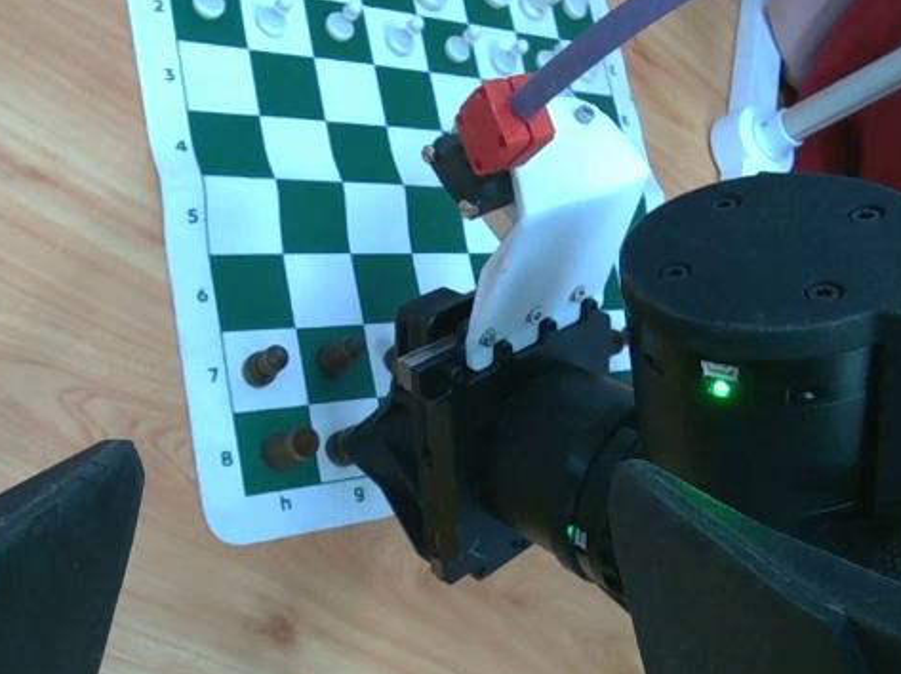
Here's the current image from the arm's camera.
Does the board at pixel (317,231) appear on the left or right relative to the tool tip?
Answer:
Left.
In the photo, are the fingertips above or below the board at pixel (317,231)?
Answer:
Below.
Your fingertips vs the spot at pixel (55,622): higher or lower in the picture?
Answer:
Higher.
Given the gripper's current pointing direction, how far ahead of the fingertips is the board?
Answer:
23.1 cm.
